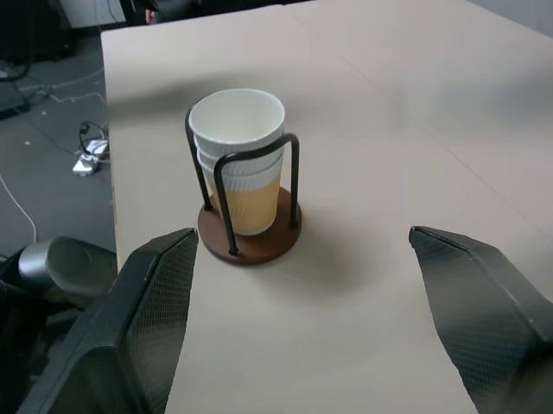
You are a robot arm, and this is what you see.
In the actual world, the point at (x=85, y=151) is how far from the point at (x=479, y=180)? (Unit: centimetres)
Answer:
163.7
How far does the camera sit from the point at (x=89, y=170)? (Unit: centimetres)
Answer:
152.2
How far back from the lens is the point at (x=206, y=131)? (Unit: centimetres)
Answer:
25.5
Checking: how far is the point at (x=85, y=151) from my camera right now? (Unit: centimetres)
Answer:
156.9
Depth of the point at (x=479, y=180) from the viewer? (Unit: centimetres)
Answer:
37.1
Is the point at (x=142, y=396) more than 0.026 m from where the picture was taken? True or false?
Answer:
true
